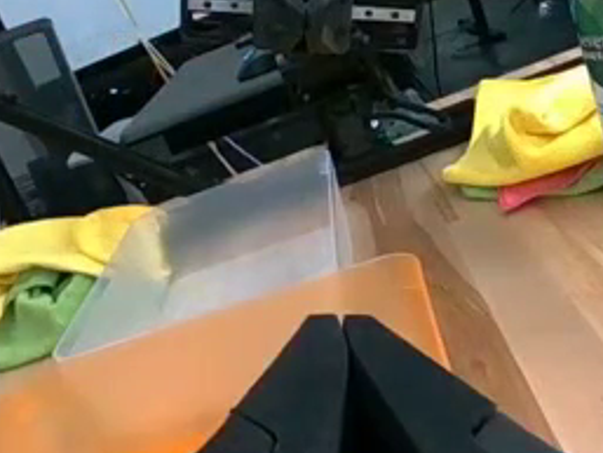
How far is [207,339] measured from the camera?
43.5cm

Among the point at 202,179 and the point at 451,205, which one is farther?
the point at 202,179

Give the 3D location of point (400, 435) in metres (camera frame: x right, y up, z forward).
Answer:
(0.009, -0.020, 0.073)

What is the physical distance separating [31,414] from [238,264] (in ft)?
0.880

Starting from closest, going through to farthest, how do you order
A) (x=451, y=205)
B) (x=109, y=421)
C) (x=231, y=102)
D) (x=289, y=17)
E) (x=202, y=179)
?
(x=109, y=421)
(x=289, y=17)
(x=451, y=205)
(x=202, y=179)
(x=231, y=102)

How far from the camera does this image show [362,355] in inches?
3.54

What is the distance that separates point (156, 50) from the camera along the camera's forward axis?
3551 mm

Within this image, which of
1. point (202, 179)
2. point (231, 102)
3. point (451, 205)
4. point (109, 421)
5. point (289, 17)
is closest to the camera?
point (109, 421)

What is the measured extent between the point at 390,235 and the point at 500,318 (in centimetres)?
18.1

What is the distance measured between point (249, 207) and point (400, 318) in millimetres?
327

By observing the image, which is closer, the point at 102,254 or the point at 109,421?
the point at 109,421

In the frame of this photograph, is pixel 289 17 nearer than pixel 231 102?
Yes

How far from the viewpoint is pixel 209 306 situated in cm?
62.2

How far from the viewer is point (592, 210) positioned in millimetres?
530

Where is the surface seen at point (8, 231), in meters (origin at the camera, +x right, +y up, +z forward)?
(-0.288, -0.005, 0.734)

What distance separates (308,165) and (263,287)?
13.7 centimetres

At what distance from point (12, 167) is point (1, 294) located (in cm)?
16.0

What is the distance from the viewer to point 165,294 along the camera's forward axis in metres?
0.682

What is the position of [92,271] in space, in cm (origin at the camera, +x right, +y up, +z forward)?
(-19.0, -4.0, 68.2)

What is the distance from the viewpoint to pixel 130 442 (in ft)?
1.494

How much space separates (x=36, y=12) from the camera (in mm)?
3435

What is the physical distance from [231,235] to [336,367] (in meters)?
0.651

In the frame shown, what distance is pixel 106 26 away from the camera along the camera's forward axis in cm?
350.5
